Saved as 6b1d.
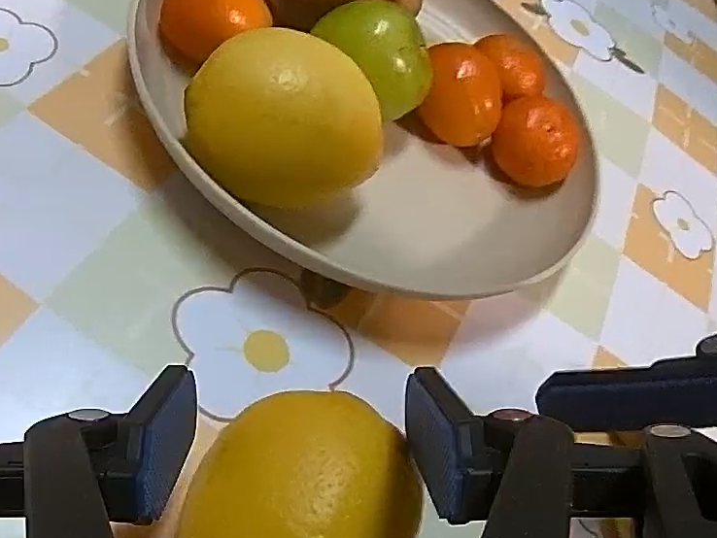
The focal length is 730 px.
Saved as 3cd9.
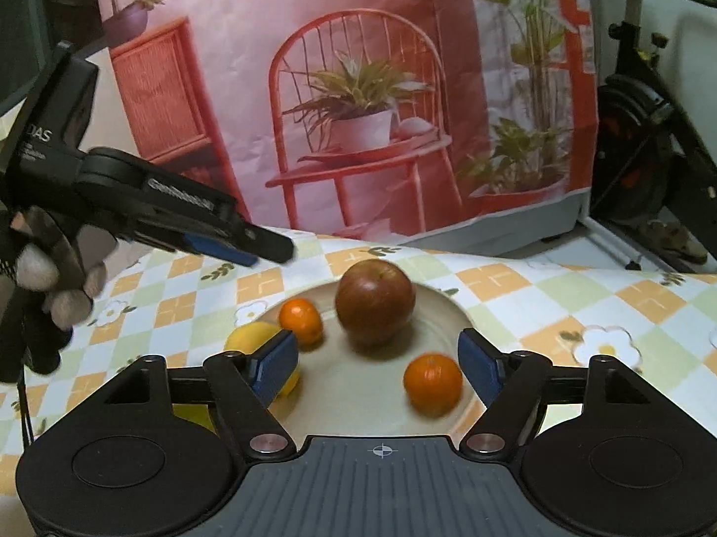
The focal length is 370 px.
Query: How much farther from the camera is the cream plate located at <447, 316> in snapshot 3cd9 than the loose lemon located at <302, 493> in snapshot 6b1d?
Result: 148 millimetres
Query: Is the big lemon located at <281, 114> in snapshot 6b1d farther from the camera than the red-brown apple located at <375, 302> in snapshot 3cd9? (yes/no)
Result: no
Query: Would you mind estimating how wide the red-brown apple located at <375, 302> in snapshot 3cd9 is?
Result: approx. 62 millimetres
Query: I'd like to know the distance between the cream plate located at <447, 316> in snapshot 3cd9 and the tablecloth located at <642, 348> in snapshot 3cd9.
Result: approx. 161 millimetres
